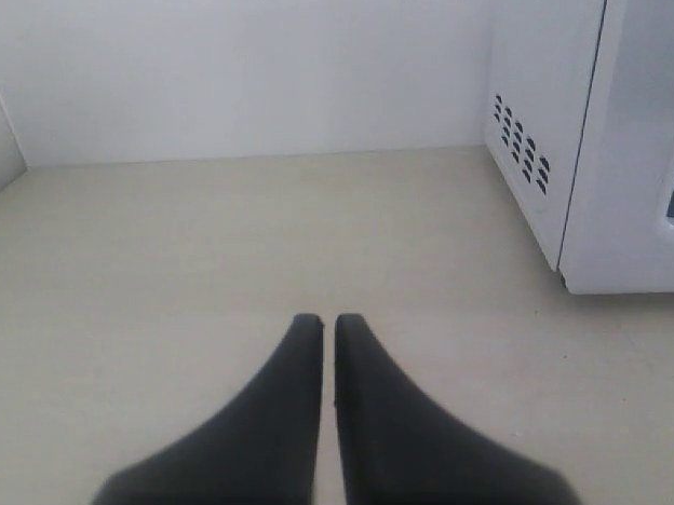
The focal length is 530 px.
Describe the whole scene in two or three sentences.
The view looks out over a bare, beige surface with a plain white wall along the far side. On the right stands a white cabinet-like structure, and part of a pale panel shows at the left edge. Two dark gripper fingers reach up from the bottom of the frame, with nothing held between them.
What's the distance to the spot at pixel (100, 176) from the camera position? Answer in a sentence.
The distance between the camera and the spot at pixel (100, 176) comes out to 65.1 centimeters.
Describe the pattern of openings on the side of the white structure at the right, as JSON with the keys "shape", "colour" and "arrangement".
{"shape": "short slanted slots", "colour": "dark", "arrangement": "clustered in groups along a diagonal line"}
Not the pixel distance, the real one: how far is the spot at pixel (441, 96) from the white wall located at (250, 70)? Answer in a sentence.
The spot at pixel (441, 96) and the white wall located at (250, 70) sit about 22.1 centimeters from each other.
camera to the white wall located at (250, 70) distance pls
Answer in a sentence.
Along the camera's viewing axis, the white wall located at (250, 70) is 59.8 centimeters out.
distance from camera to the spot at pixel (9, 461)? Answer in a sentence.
By my estimate, the spot at pixel (9, 461) is 32.2 centimeters from the camera.
